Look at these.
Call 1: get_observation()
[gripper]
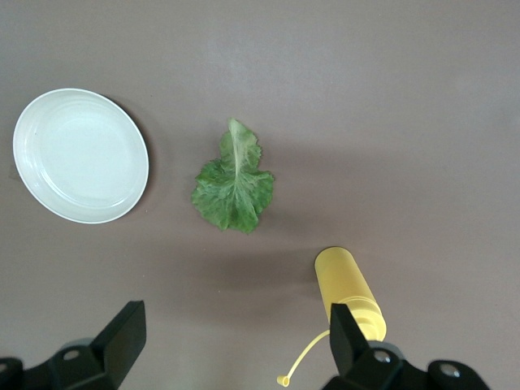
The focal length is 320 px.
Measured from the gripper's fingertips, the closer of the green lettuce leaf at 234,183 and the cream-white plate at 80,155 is the green lettuce leaf.
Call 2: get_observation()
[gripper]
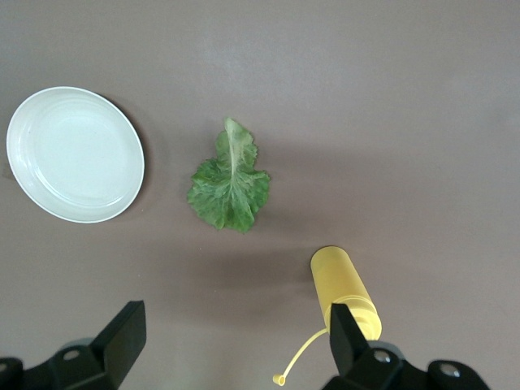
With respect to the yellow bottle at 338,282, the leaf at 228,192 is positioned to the left in the frame.
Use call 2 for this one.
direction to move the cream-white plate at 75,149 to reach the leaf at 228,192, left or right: right
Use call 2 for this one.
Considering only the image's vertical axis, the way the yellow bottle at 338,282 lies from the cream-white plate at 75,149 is down.
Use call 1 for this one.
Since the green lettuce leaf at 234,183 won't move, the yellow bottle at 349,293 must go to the left in the image to meet it.
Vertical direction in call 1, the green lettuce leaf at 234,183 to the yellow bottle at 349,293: down.
